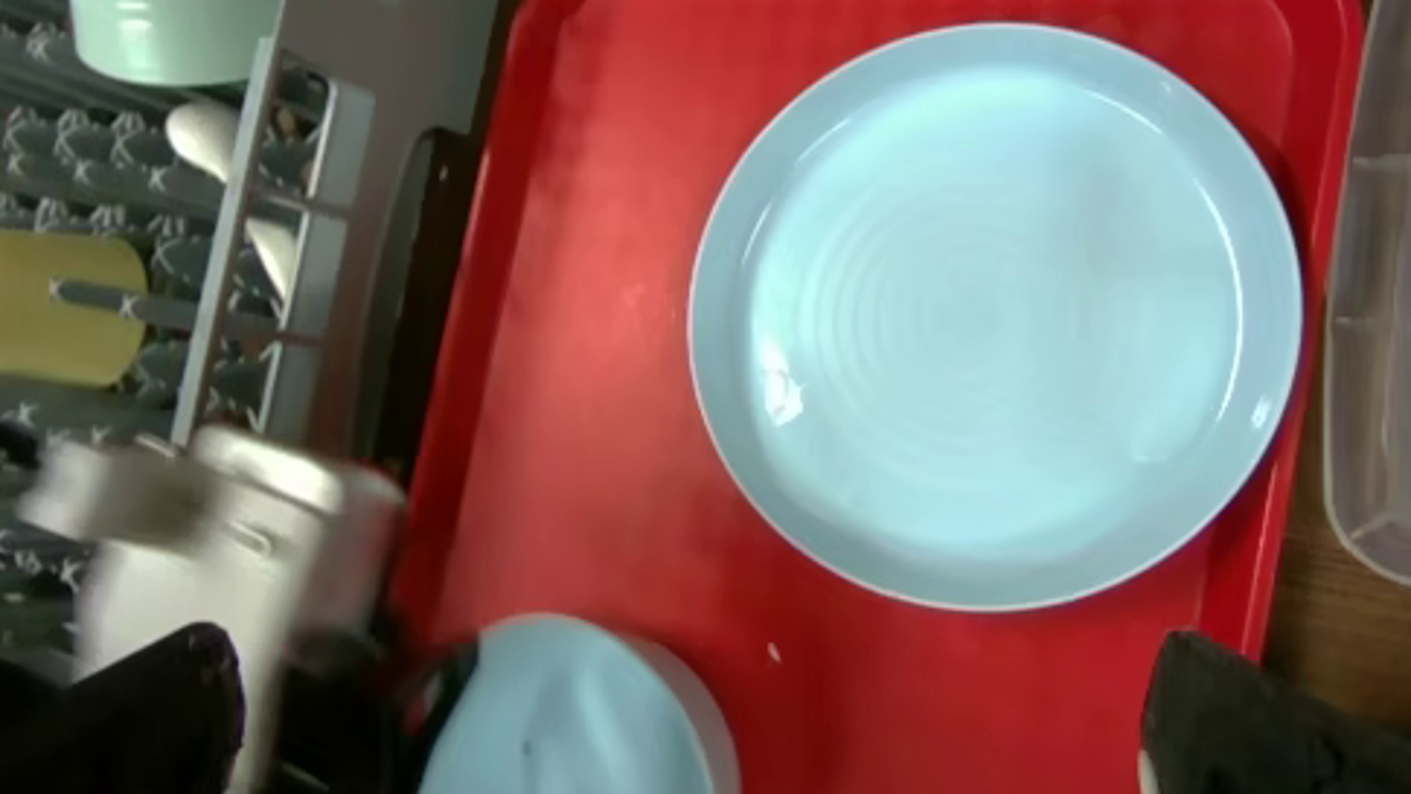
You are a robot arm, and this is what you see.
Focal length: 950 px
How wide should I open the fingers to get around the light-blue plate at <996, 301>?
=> about 0.186 meters
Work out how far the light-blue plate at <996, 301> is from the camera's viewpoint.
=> about 0.307 meters
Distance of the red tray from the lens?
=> about 0.298 meters
